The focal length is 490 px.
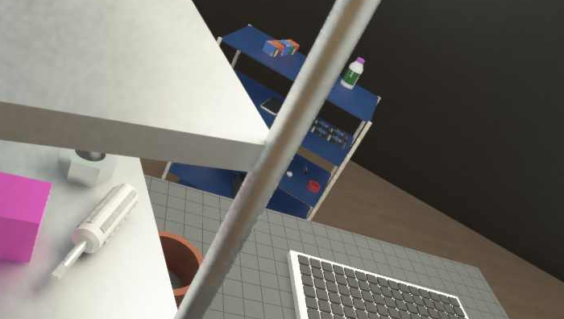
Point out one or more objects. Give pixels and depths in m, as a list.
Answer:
- screwdriver (99, 225): 0.333 m
- nut (85, 168): 0.378 m
- keyboard (375, 308): 0.672 m

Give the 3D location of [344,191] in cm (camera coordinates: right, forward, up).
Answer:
(37.6, 293.8, -19.2)

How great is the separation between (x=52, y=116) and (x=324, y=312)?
500 mm

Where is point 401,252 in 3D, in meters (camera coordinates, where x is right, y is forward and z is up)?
(0.208, 0.852, -0.162)

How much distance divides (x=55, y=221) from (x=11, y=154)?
7.9 cm

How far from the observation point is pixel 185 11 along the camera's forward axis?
0.356 metres

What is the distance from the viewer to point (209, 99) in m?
0.258

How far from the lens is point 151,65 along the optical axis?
0.260 m

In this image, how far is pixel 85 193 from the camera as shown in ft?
1.248

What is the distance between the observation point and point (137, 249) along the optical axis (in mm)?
359

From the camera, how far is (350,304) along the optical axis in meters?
0.656

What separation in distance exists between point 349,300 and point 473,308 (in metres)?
0.274

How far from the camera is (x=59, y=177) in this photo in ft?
1.253

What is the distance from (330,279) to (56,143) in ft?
1.758

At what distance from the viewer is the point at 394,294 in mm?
717
